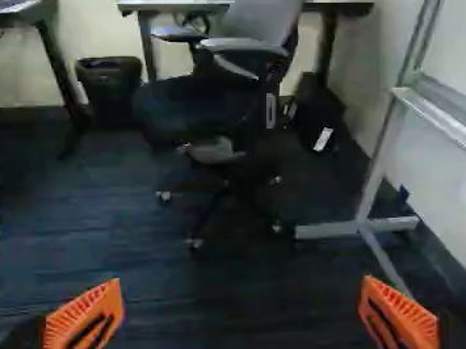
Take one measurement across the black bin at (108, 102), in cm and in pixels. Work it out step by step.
Actual size: about 43.8 cm
Edges: (108, 57), (108, 129)
Apparent size = 129 - 57 = 72 px
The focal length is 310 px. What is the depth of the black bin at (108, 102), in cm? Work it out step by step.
Distance from the camera = focal length * actual size / apparent size = 310 * 43.8 / 72 = 188.6 cm
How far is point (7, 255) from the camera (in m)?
1.26
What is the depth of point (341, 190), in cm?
161.1
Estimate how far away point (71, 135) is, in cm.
192.5
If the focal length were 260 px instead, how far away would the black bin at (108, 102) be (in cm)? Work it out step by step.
Distance from the camera = focal length * actual size / apparent size = 260 * 43.8 / 72 = 158.2 cm
